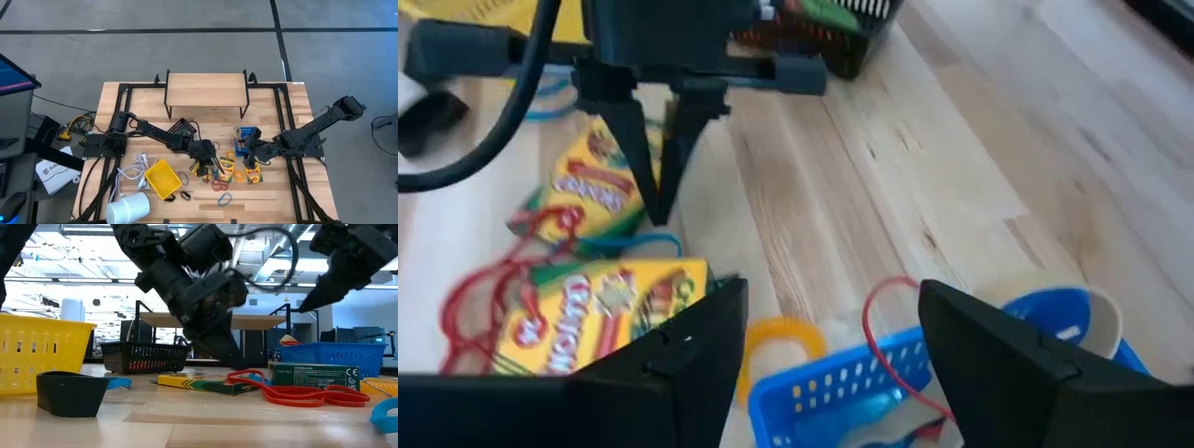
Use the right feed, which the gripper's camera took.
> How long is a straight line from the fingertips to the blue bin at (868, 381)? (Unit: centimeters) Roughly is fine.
10 centimeters.
